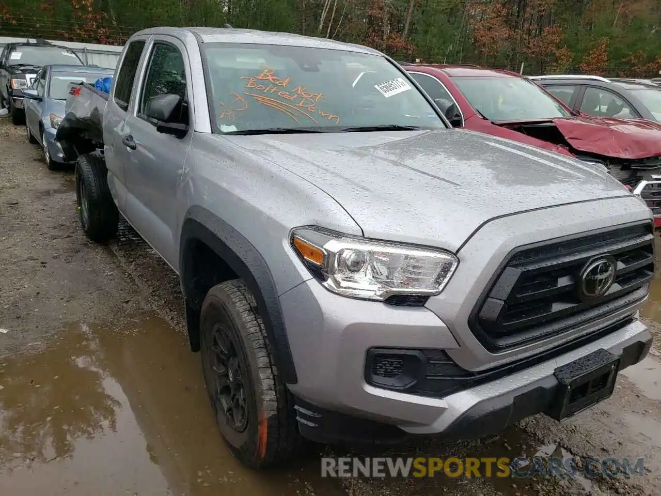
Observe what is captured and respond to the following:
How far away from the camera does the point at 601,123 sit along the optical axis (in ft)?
18.2

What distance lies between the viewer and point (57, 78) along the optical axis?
8641 mm

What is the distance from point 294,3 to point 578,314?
30.2 metres

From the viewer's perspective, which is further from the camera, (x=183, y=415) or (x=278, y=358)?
(x=183, y=415)

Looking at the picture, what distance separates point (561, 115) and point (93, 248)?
5.37 m

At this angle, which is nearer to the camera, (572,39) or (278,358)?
(278,358)

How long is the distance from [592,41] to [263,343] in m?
34.1

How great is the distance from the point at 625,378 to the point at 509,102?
12.9ft

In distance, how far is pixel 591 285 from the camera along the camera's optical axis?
2037mm

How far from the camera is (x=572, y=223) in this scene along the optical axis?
78.7 inches

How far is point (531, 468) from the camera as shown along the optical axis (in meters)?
2.54

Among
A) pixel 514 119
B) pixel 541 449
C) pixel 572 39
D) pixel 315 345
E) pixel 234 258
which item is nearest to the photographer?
pixel 315 345

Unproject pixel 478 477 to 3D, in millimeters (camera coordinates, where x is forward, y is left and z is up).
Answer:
(2480, -681, -1056)

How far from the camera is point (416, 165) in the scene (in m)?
2.40

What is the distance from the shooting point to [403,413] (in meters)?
1.85

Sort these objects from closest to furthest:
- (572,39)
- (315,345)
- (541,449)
(315,345) → (541,449) → (572,39)

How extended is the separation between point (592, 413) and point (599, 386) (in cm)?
97

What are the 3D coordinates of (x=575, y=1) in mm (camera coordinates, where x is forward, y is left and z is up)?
(35781, -16258, 16361)

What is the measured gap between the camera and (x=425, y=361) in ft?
5.99

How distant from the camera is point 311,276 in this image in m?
1.86

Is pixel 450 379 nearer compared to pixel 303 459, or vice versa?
pixel 450 379

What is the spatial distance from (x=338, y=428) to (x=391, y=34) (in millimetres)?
35404

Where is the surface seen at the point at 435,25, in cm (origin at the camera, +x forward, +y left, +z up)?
(3095, -600, 1276)
